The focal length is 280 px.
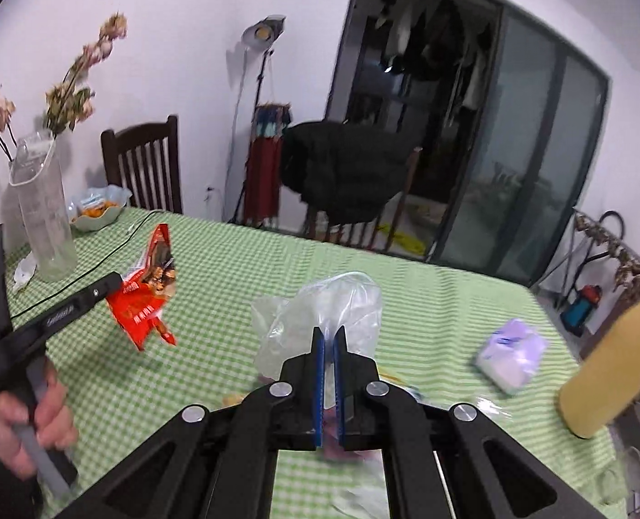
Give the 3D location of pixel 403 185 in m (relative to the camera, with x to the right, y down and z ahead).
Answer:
(0.323, -0.289, 1.031)

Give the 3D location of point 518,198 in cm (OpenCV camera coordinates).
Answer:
(159.2, -50.5, 182.2)

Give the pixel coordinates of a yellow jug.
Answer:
(618, 357)

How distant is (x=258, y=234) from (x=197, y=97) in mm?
1069

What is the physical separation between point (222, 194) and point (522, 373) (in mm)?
1896

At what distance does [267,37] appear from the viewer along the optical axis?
1.181 m

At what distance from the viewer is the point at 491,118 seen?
1542 mm

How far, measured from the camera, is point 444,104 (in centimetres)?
267.4

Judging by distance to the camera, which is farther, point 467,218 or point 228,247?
point 467,218

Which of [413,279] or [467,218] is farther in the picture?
[467,218]

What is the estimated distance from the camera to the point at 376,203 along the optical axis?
1.009m

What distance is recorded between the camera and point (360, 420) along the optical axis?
0.235ft

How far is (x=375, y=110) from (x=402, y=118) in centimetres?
35.4

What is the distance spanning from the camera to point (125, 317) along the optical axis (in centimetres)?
22.9

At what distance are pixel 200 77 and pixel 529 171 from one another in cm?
233.9

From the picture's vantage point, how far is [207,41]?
1.022 meters

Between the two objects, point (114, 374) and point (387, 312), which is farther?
point (387, 312)

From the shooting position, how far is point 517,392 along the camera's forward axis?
0.349 m

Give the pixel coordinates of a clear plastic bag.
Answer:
(327,307)

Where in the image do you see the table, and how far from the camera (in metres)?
[422,289], 0.570 metres
